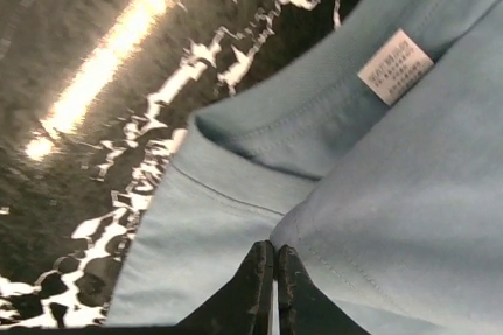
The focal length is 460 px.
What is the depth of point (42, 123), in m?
0.199
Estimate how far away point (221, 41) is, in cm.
19.0
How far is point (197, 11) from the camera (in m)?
0.185
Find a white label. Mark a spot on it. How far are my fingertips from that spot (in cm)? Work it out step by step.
Where the fingertips would meet: pixel (277, 260), depth: about 14.9 cm
White label: pixel (396, 68), depth: about 19.3 cm
Forward = object depth - fingertip depth = 19.3 - 14.9 = 4.4 cm
Right of the fingertips: about 5.0 cm
Down from the fingertips: about -7.6 cm
Straight-line distance = sqrt(forward^2 + right^2 + down^2) = sqrt(4.4^2 + 5.0^2 + (-7.6)^2) = 10.1 cm
